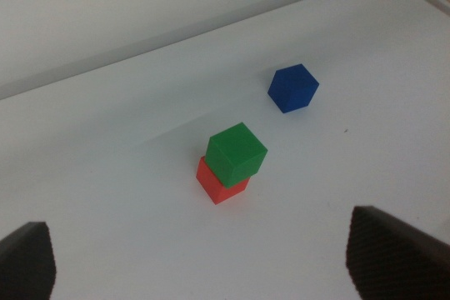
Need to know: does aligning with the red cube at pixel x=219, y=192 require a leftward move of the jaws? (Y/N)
N
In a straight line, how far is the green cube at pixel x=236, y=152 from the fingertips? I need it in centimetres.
31.6
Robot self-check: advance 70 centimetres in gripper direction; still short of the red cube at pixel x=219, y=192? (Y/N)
N
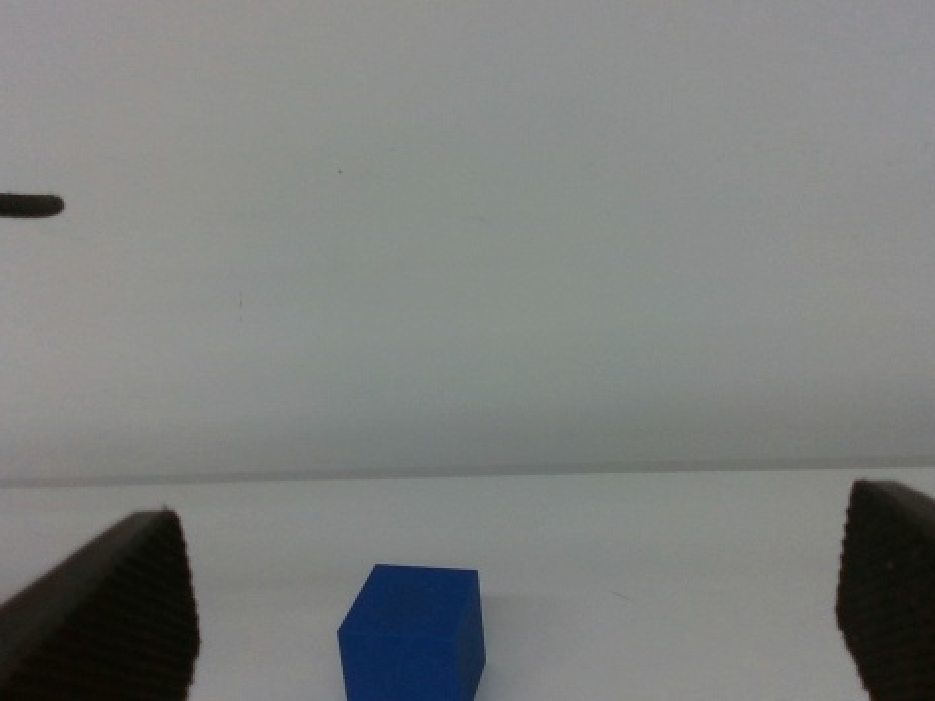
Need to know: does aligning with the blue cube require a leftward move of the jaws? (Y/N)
Y
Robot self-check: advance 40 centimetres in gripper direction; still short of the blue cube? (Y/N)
N
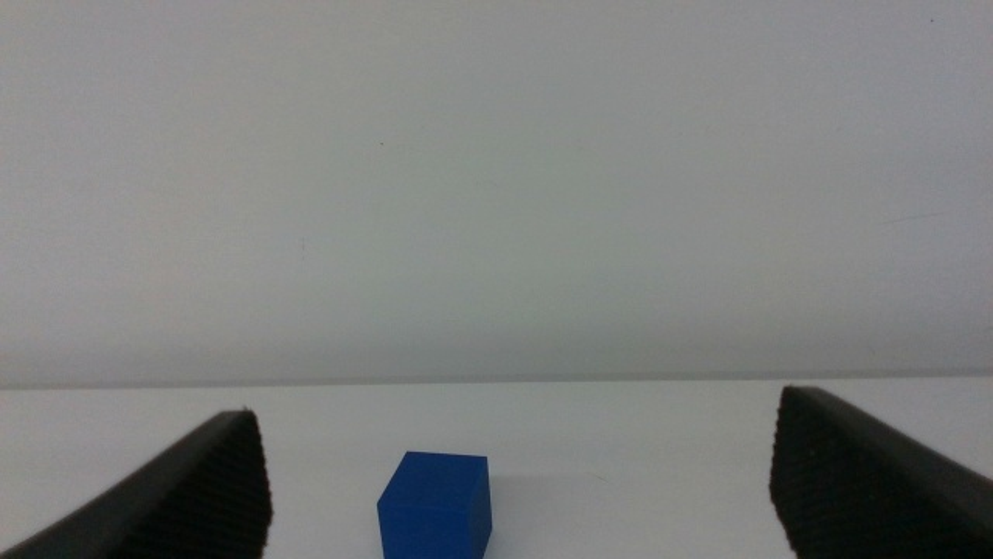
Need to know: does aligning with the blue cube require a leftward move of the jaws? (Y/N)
Y
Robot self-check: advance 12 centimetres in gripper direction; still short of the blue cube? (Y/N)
Y
